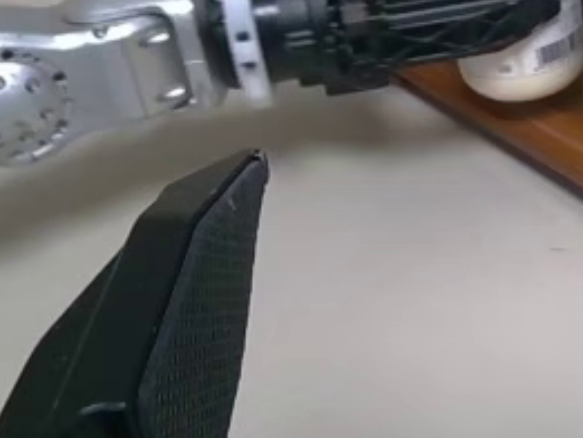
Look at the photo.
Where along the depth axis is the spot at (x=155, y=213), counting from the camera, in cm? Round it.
The camera is 9 cm from the spot at (x=155, y=213).

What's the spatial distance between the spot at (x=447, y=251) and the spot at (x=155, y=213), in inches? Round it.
Looks like 10 in.

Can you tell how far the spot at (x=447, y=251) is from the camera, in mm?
That's 340 mm.

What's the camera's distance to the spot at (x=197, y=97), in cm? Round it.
Roughly 34 cm.

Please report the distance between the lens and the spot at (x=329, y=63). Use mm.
322 mm.

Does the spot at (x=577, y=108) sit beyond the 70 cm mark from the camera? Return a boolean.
false

